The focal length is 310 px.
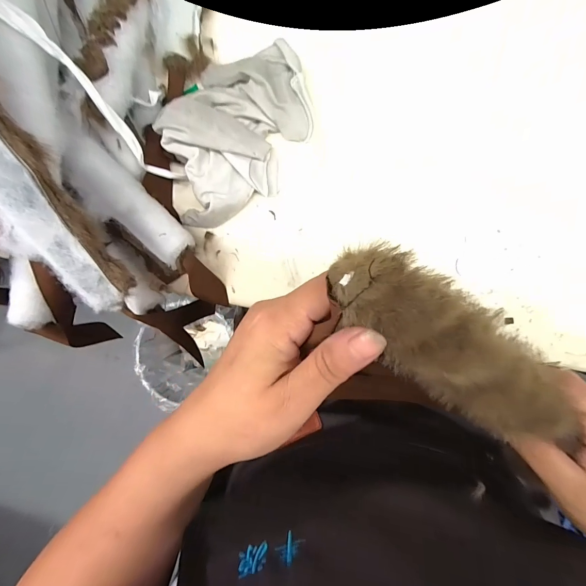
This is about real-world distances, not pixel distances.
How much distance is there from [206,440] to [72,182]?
0.219 metres

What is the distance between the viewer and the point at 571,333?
25.2 cm

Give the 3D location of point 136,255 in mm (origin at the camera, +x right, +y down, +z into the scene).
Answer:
(-138, -33, 275)

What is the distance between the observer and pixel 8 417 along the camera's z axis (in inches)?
60.31

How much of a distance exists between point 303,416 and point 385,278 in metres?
0.076

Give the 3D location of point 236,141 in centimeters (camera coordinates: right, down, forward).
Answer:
(-4.6, -12.3, 25.3)

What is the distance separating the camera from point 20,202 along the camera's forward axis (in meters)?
0.184

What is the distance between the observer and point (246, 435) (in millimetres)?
151

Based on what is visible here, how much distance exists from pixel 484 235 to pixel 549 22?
0.372m

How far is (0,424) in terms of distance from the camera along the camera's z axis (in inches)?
59.50

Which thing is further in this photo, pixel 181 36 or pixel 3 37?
pixel 181 36

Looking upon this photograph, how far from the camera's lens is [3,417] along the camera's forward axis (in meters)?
1.516

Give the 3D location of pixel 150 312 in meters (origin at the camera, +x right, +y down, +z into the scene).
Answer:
(-0.123, 0.017, 0.269)

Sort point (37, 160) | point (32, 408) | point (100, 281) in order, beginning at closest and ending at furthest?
point (37, 160)
point (100, 281)
point (32, 408)

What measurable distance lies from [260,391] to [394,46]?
0.570 metres

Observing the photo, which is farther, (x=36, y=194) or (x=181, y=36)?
(x=181, y=36)

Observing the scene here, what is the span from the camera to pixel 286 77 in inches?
10.30

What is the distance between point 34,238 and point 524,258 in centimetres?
36.0

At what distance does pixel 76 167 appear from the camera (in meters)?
0.240

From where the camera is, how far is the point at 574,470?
183mm

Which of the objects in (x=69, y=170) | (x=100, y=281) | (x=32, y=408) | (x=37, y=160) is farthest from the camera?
(x=32, y=408)

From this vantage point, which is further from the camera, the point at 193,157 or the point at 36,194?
the point at 193,157

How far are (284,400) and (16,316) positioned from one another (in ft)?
0.727
